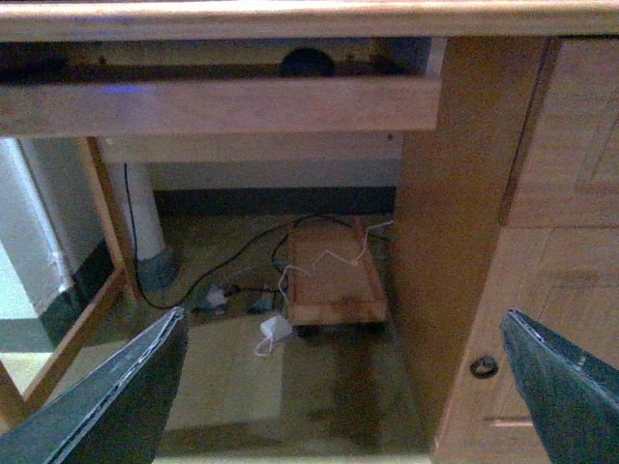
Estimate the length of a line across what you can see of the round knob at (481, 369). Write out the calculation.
Actual size ≈ 3.9 cm
Opposite edges: (473, 375), (495, 360)
Size in the image = √((495 − 473)² + (375 − 360)²) = 27 px
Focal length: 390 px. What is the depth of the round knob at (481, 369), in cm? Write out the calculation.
Depth = focal length × actual size / size in the image = 390 × 3.9 / 27 = 56.3 cm
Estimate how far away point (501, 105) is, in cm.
43.4
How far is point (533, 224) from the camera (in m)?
0.454
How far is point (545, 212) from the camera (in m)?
0.444
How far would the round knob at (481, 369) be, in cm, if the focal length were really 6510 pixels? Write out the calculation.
Depth = focal length × actual size / size in the image = 6510 × 3.9 / 27 = 940.3 cm
